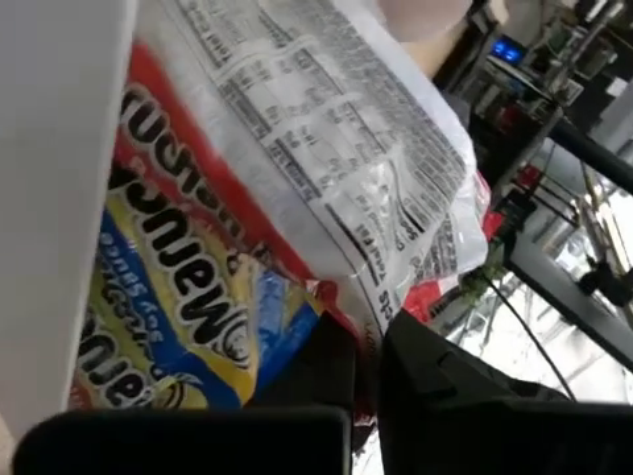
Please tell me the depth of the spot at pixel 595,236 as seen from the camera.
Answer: The spot at pixel 595,236 sits about 1.035 m away.
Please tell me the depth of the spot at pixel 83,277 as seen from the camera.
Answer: The spot at pixel 83,277 sits about 0.090 m away.
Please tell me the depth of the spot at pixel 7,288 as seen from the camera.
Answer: The spot at pixel 7,288 sits about 0.112 m away.
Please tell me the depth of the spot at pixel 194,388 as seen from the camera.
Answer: The spot at pixel 194,388 sits about 0.130 m away.
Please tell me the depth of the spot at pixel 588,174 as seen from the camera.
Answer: The spot at pixel 588,174 sits about 1.021 m away.
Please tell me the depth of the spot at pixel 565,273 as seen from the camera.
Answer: The spot at pixel 565,273 sits about 1.004 m away.
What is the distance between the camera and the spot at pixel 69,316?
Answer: 0.097 m.
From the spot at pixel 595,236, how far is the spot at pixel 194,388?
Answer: About 1.156 m, straight-line.
